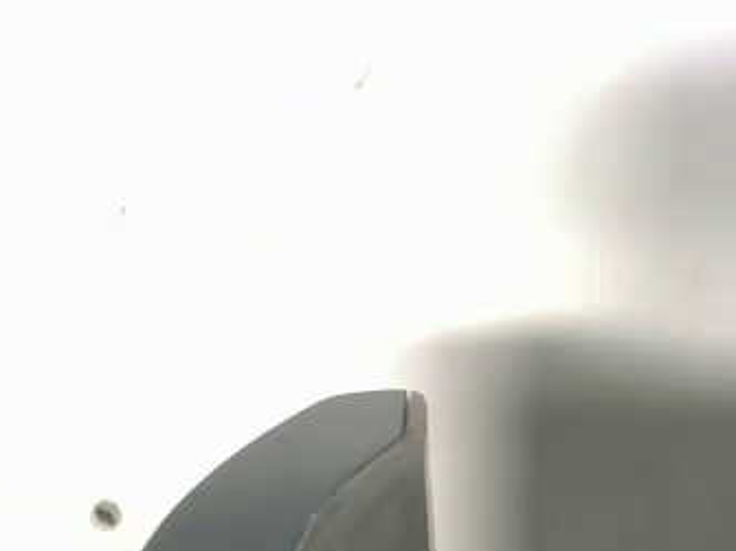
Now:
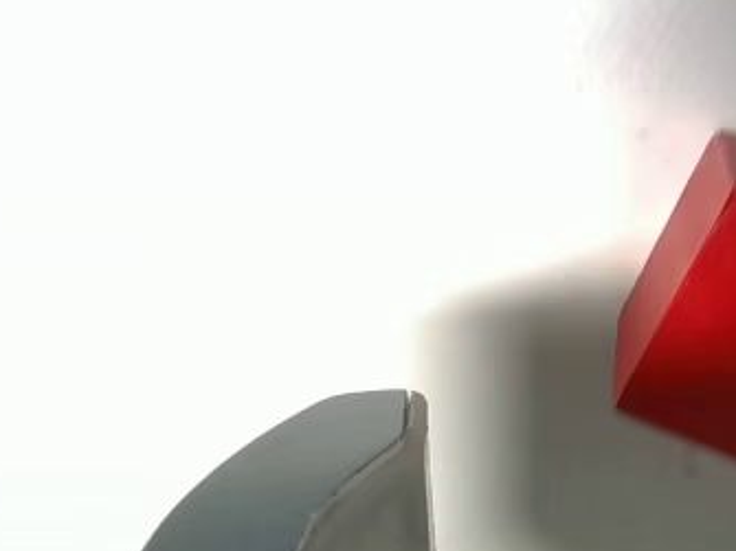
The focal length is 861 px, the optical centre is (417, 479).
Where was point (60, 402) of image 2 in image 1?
out of view
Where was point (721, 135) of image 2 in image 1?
out of view
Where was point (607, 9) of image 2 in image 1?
out of view
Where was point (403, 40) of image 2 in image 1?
out of view
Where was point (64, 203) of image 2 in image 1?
out of view
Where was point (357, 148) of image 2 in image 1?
out of view
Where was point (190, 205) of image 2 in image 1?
out of view
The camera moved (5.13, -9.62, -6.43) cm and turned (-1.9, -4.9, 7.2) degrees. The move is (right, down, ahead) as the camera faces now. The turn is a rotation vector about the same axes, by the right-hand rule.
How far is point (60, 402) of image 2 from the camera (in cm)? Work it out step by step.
Same point in image 1: out of view, so can't triangulate
Estimated depth ≈ 22.1 cm
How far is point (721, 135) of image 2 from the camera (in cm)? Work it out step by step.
Same point in image 1: out of view, so can't triangulate
Estimated depth ≈ 14.9 cm
